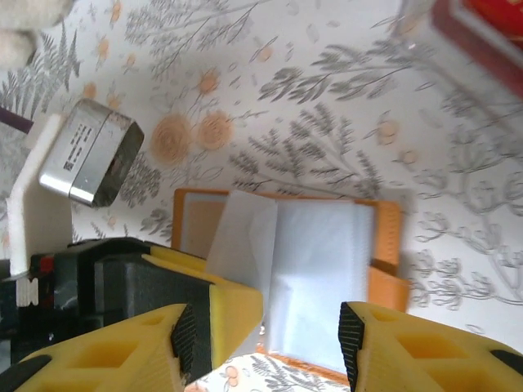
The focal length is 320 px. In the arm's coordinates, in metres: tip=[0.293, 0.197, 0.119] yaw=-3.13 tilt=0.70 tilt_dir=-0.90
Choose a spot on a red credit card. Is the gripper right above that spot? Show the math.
Red credit card: at (508, 15)
Going straight down, the gripper lands at: (346, 272)
Gap right in the image ≈ 0.078 m
Gap up in the image ≈ 0.113 m
Image right, in the arm's axes = (cos(yaw), sin(yaw)) = (cos(-3.13), sin(-3.13)) = (-1.000, -0.012)
Image up, in the arm's axes = (-sin(yaw), cos(yaw)) = (0.012, -1.000)
Move = gap right × image right + gap up × image up = 0.078 × (-1.000, -0.012) + 0.113 × (0.012, -1.000) = (-0.077, -0.114) m
New position = tip + move = (0.293, 0.197) + (-0.077, -0.114) = (0.216, 0.083) m
Length of the move = √((-0.077)² + (-0.114)²) = 0.138 m
Lined up (within 0.02 m)? 0.138 ≥ 0.02, so no
